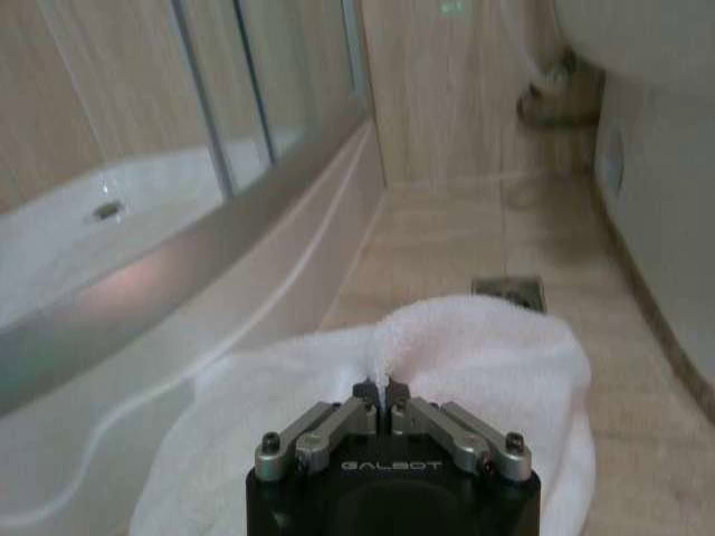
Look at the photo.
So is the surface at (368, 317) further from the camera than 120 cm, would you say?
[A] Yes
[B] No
[B] No
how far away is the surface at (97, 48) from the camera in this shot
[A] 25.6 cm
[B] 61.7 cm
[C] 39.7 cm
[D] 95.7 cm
[D] 95.7 cm
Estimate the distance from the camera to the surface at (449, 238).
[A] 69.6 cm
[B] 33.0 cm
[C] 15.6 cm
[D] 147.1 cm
[A] 69.6 cm
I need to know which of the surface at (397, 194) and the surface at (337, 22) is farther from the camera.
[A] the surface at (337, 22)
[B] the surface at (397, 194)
[B] the surface at (397, 194)
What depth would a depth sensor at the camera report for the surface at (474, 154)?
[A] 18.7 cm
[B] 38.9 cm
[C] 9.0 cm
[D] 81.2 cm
[D] 81.2 cm
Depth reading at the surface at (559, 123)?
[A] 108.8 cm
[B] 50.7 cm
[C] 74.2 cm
[C] 74.2 cm
